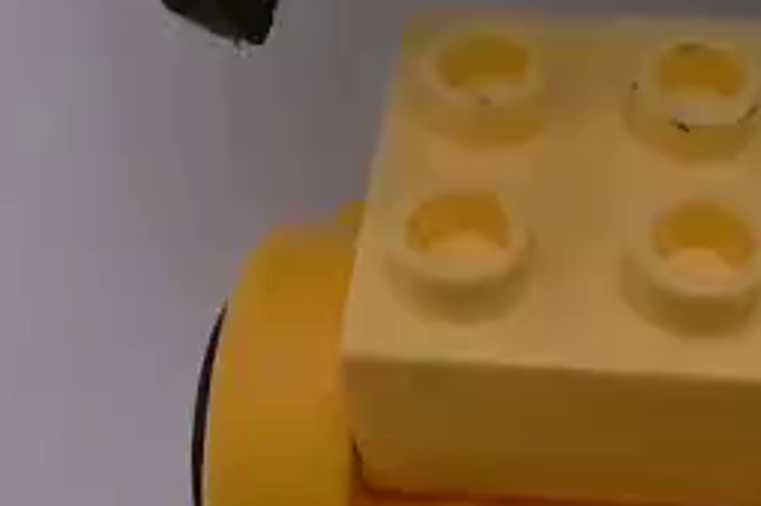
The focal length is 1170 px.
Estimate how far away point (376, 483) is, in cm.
9.0
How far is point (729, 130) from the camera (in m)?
0.087
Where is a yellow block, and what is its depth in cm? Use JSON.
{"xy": [579, 300], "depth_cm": 8.2}
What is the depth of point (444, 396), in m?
0.082
